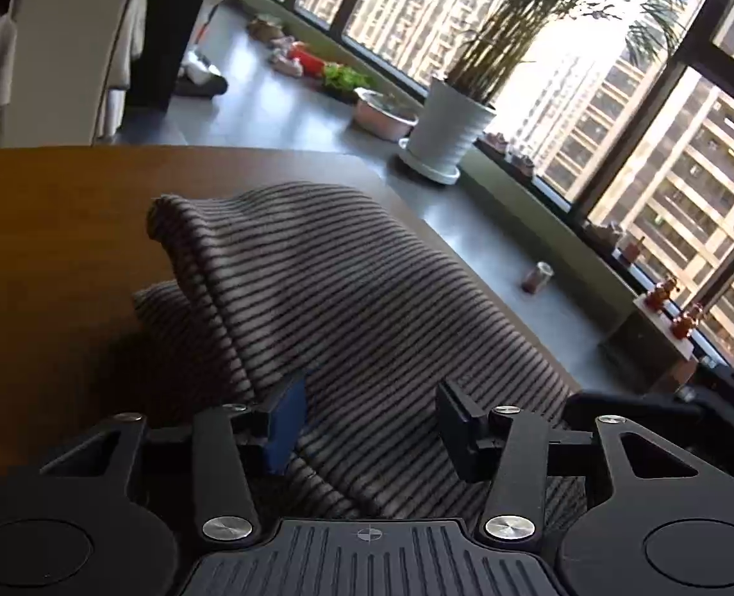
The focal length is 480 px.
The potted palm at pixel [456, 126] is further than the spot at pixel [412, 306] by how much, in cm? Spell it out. one hundred seventy-two centimetres
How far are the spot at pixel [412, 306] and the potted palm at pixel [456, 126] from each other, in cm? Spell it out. one hundred ninety centimetres
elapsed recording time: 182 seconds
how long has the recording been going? it's been going for 182 seconds.
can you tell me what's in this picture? a gripper is held over a folded fabric on a table, with a tall potted plant and big windows looking out on high-rise buildings behind it.
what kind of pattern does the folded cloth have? thin dark stripes
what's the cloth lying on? it's lying on a brown wooden table.
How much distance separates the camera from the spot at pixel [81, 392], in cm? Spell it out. seventeen centimetres
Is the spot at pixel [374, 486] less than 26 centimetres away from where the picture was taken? yep
